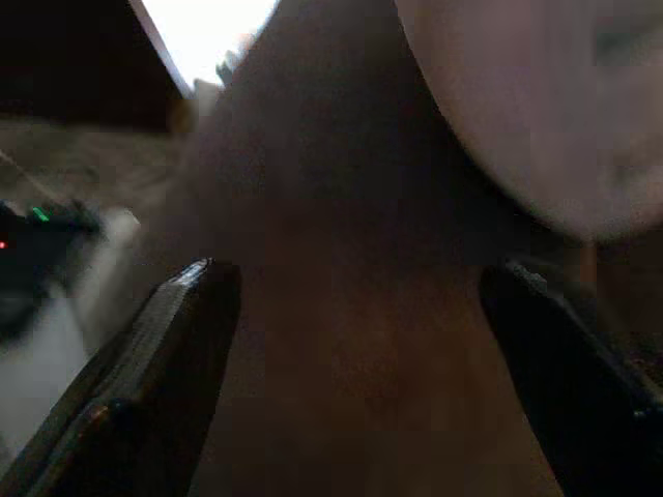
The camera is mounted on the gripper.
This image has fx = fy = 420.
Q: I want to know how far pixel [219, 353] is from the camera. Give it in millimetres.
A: 86 mm.
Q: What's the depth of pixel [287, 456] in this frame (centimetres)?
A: 17.0 cm.
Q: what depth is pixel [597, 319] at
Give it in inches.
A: 2.6 in.
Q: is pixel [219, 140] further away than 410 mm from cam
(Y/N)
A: N.
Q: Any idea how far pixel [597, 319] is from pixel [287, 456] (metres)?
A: 0.141 m.
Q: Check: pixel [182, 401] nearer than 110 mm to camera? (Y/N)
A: Y.
